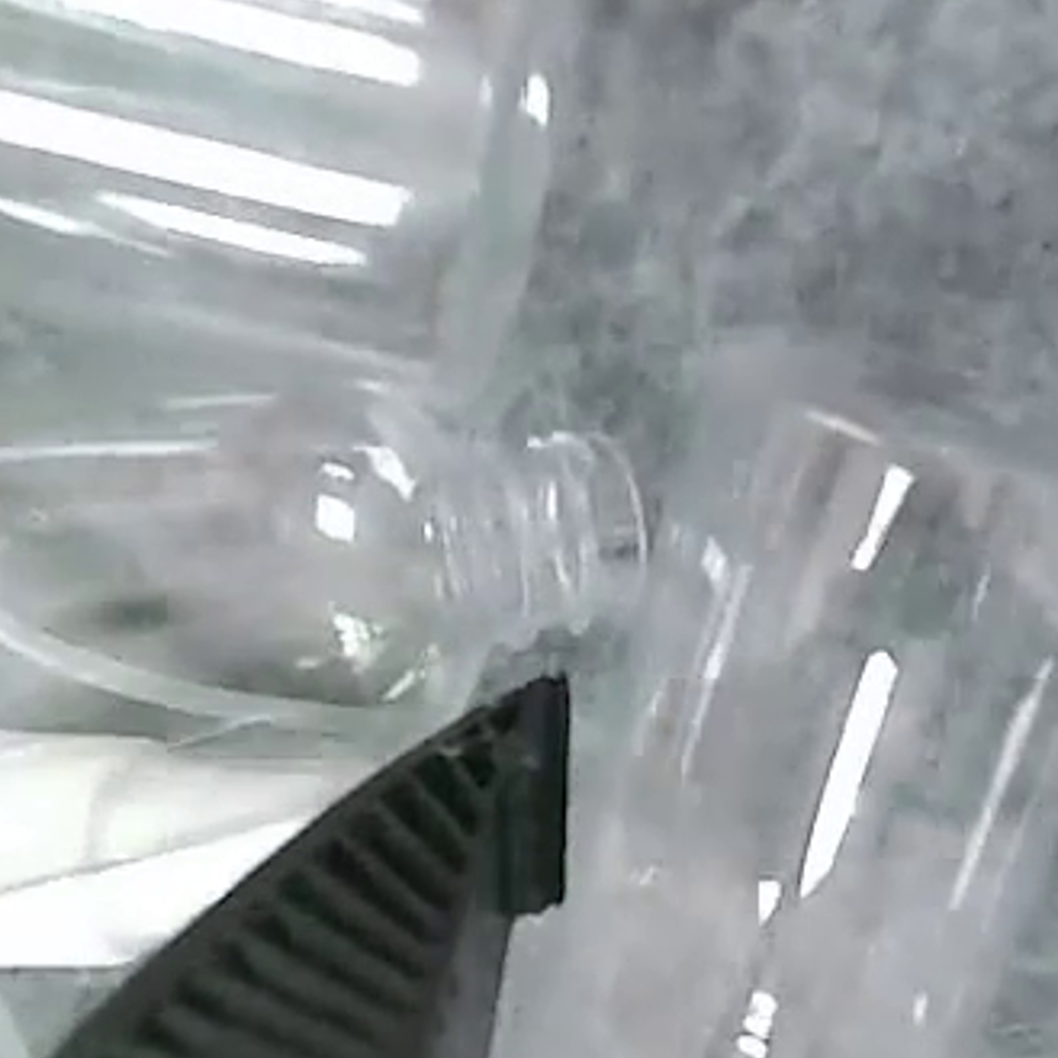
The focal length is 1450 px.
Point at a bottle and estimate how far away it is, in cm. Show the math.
Pixel: (898, 586)
Edges: (589, 774), (1021, 912)
Apparent size = sqrt((1021 - 589)^2 + (912 - 774)^2) = 454 px
Real size: about 4.9 cm
Distance from the camera = focal length * real size / apparent size = 1450 * 4.9 / 454 = 15.6 cm
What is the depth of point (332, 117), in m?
0.137
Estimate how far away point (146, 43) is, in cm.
13.6
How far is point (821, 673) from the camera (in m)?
0.151
